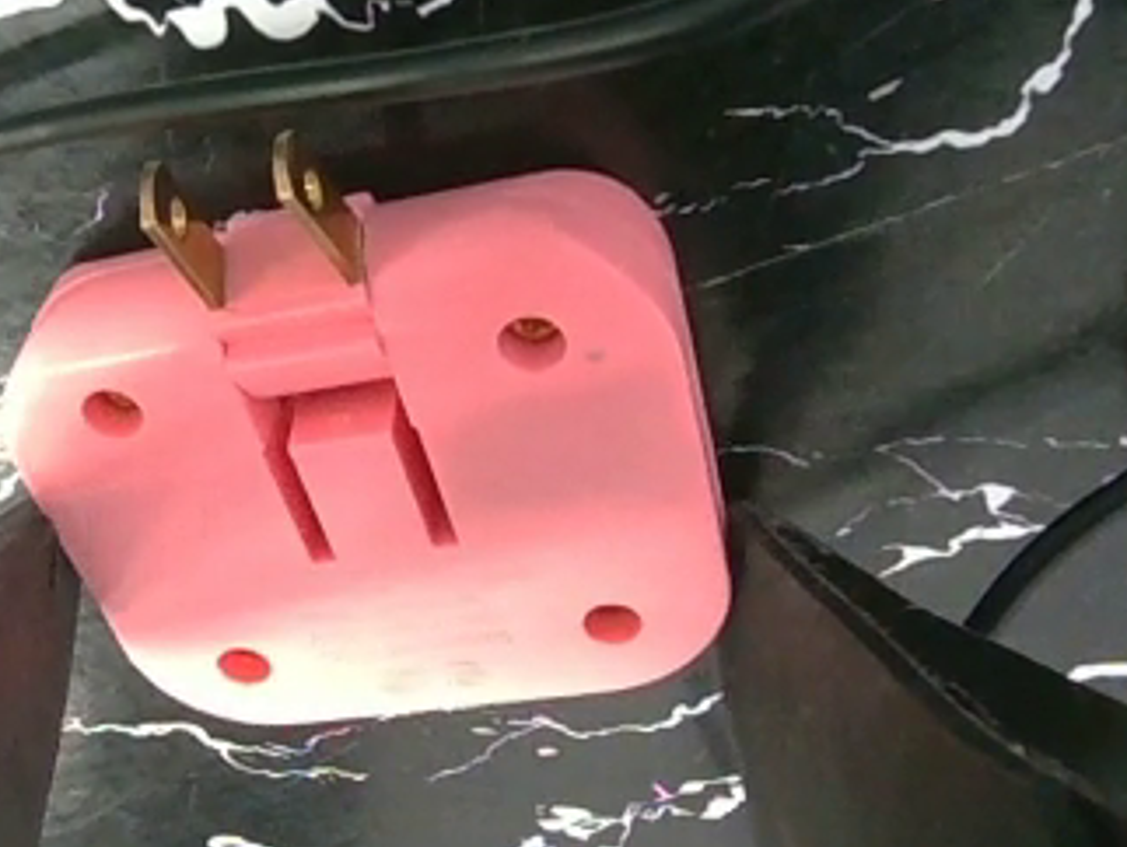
Q1. Is the pink plug at (376, 439)'s width under 4cm? Yes or no?
A1. no

